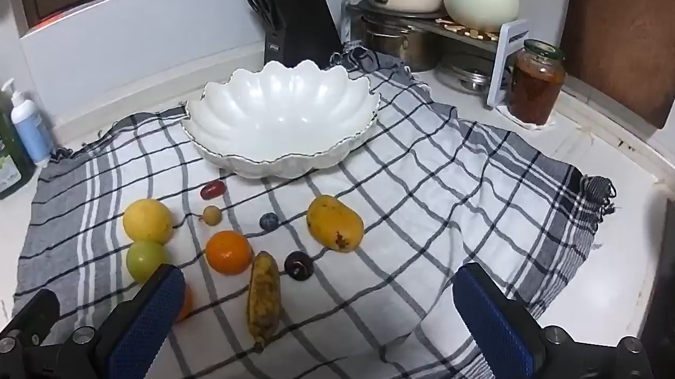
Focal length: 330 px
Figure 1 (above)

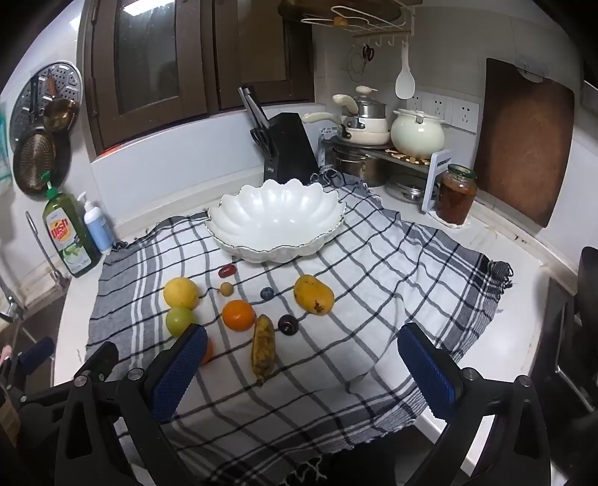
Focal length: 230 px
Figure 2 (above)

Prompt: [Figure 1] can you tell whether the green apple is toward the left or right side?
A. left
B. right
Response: A

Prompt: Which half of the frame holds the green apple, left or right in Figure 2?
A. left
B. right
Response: A

